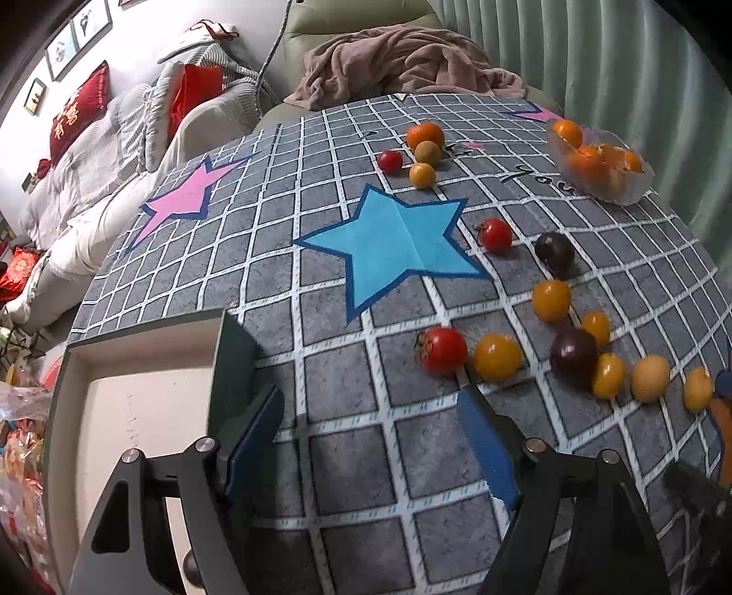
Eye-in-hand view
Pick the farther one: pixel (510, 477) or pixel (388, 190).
Of pixel (510, 477) and pixel (388, 190), the one farther from the camera is pixel (388, 190).
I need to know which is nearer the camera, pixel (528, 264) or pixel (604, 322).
Checking pixel (528, 264) against pixel (604, 322), the one with less depth is pixel (604, 322).
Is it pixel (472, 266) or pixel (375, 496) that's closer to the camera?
Comparing how far pixel (472, 266) and pixel (375, 496) are from the camera, the nearer is pixel (375, 496).
